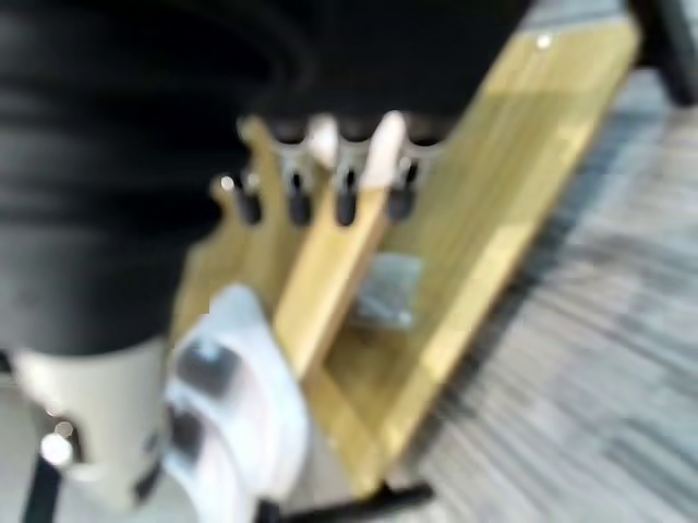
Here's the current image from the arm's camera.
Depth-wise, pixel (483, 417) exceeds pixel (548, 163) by 14.1 cm.
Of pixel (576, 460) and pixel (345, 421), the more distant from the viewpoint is pixel (345, 421).
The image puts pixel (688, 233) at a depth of 32.2 cm.
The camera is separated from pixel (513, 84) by 36.7 cm.
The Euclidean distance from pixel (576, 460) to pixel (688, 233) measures 25.4 cm.
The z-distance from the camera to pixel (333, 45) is 6.5 cm.
